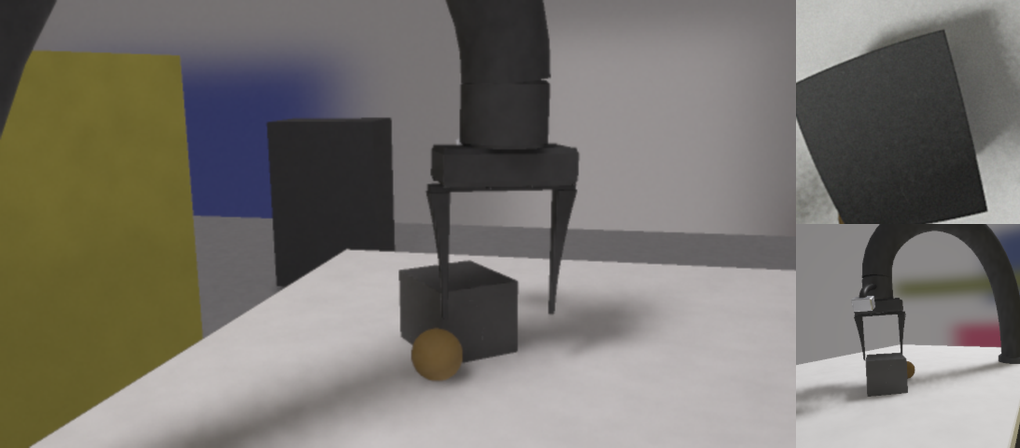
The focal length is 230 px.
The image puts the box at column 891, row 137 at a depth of 3.9 in.
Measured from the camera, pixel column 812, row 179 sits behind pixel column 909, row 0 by 1.7 in.
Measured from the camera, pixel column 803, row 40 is 6.6 in away.
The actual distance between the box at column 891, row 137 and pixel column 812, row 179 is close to 5.2 in.
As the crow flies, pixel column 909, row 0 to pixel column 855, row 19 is 1.6 in.
